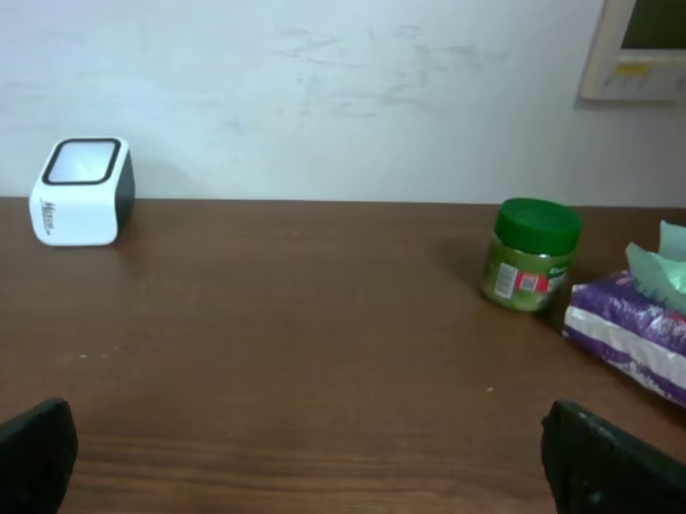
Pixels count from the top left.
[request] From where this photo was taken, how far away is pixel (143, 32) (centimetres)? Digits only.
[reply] 51.0
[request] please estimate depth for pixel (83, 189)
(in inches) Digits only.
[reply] 18.5
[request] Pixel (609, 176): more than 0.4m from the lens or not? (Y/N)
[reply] Y
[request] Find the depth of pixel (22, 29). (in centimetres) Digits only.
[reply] 49.8
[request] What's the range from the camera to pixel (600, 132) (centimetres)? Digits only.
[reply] 60.2
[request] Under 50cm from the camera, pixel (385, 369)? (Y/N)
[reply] Y
